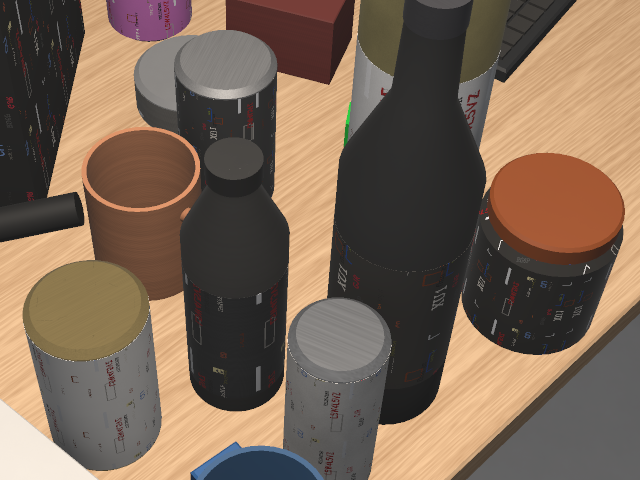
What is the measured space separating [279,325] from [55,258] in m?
0.20

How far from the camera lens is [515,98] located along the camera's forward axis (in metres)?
0.90

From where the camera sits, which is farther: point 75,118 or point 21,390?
point 75,118

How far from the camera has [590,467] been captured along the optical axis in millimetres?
1741

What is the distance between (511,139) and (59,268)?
15.51 inches

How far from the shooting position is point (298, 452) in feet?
2.09

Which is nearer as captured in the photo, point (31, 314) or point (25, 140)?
point (31, 314)

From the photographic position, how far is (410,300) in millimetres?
611

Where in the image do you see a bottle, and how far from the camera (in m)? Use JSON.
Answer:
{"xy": [412, 205], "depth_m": 0.560}

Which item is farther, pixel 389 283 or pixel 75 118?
pixel 75 118

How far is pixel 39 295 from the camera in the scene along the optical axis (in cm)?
60.6

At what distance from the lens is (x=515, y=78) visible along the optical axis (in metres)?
0.92

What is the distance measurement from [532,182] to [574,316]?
0.09 m

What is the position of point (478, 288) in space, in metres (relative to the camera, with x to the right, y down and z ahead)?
(0.100, 0.031, 0.726)

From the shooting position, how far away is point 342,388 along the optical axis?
1.885 feet

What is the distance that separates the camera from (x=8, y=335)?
0.74 meters

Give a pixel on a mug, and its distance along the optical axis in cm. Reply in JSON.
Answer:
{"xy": [141, 182], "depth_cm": 77.4}

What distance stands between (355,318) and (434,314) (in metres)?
0.06

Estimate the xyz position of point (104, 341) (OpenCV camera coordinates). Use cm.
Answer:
(-11.0, 5.2, 58.9)
